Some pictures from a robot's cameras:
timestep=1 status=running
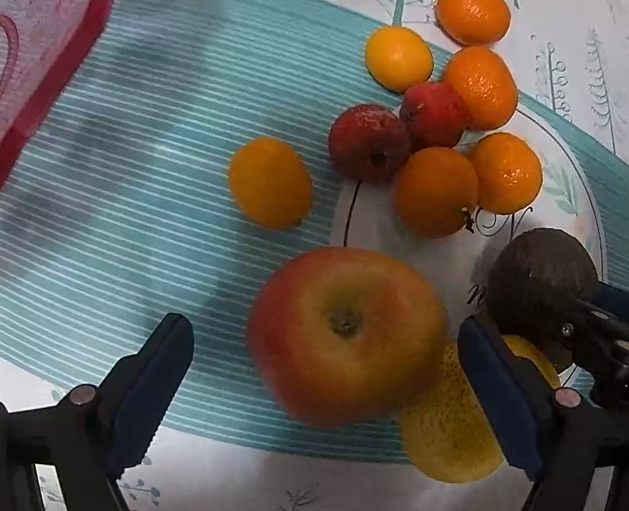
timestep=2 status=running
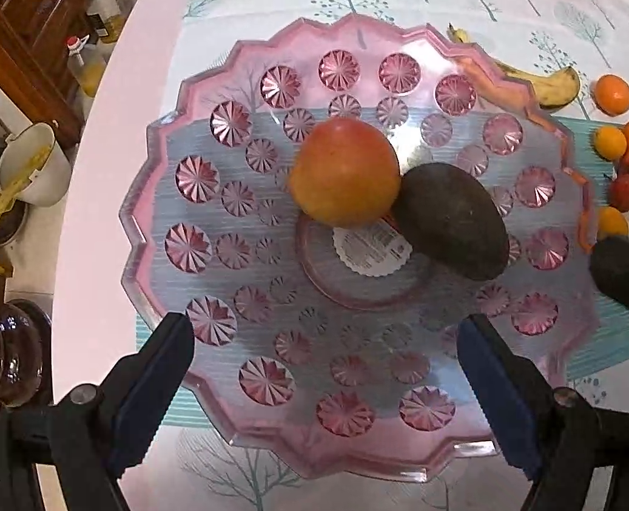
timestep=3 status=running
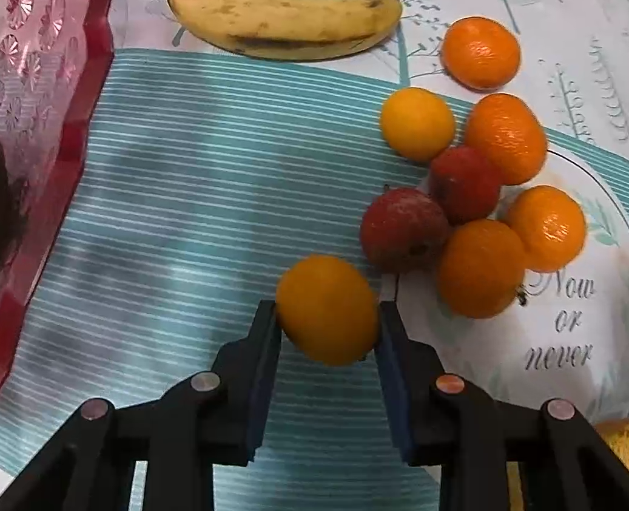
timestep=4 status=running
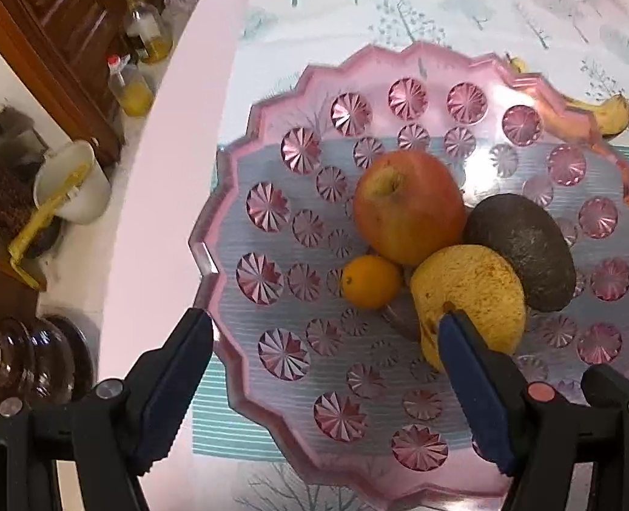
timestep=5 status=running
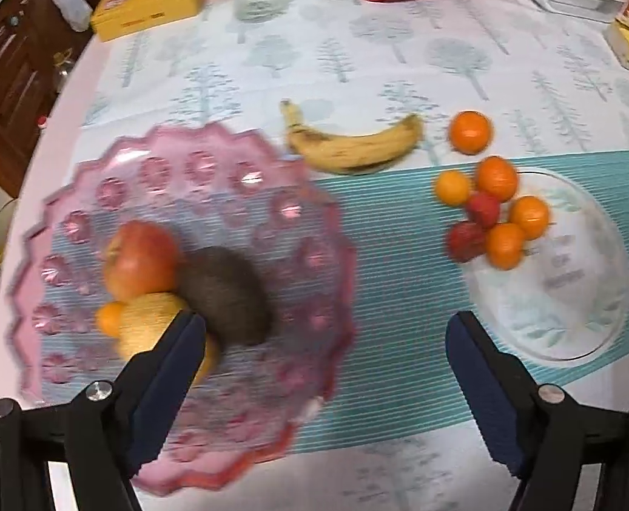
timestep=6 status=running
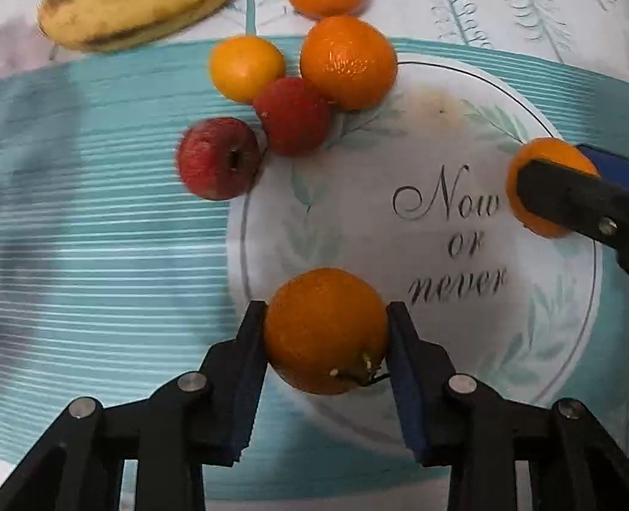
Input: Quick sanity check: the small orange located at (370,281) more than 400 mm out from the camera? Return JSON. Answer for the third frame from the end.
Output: {"answer": false}
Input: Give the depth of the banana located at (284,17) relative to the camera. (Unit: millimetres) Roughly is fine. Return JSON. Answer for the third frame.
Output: {"answer_mm": 149}
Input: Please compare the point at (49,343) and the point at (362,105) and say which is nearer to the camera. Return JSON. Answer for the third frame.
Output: {"answer": "point at (49,343)"}
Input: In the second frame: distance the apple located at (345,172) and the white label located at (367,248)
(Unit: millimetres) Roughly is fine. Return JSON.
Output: {"answer_mm": 68}
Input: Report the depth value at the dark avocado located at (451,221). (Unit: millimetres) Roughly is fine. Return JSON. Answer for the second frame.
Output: {"answer_mm": 194}
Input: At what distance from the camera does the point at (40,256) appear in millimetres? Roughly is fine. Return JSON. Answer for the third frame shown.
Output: {"answer_mm": 74}
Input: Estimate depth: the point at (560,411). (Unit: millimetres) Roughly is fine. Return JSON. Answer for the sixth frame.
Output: {"answer_mm": 66}
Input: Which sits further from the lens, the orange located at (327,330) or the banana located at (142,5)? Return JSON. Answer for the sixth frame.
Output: {"answer": "banana"}
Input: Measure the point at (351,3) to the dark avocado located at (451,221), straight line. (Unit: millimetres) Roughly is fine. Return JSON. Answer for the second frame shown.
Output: {"answer_mm": 270}
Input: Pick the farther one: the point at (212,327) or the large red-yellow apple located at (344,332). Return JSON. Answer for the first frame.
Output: {"answer": "point at (212,327)"}
